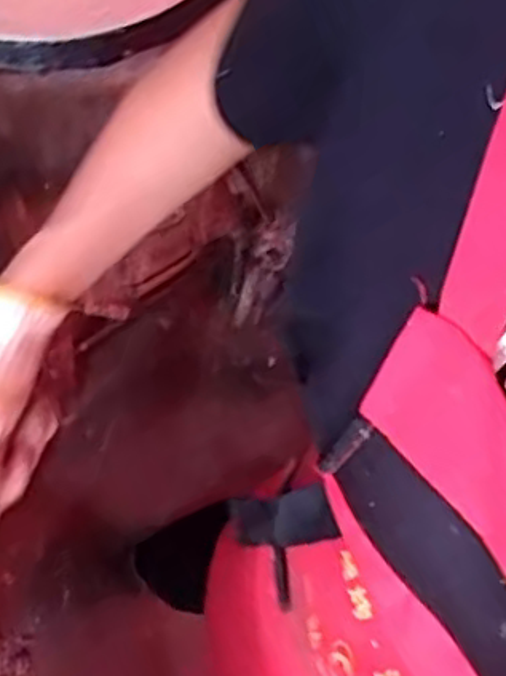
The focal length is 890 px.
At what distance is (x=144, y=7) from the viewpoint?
0.727m

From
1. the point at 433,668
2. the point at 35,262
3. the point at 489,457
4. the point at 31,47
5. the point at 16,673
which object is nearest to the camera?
the point at 489,457

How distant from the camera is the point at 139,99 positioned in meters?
0.487

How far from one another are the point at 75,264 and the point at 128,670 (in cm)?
102.7

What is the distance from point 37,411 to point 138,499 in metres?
0.967

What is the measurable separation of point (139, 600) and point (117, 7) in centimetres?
96.5

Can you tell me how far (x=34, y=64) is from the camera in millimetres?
727

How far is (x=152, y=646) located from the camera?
1391 millimetres

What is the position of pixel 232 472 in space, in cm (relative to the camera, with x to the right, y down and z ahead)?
(-3.8, 22.3, 151.9)

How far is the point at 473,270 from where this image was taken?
0.290 m

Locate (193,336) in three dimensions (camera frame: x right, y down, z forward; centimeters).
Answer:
(-10.4, -0.4, 154.7)

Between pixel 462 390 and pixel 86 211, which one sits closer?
pixel 462 390

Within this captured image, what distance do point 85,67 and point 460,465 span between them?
54.0cm

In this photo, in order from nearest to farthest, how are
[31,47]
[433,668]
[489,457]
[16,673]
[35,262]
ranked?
[489,457], [433,668], [35,262], [31,47], [16,673]

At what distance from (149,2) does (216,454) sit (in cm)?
92.8

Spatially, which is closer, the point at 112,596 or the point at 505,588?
the point at 505,588

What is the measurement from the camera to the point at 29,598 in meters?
1.330

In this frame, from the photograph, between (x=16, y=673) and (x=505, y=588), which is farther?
(x=16, y=673)

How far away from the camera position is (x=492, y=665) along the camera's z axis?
1.051 ft

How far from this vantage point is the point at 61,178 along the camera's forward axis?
2.928 feet

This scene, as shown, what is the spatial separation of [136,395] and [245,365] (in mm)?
209

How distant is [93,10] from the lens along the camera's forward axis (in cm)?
72.6

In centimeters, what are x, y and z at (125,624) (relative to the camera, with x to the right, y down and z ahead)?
(-19.8, 43.6, 138.7)
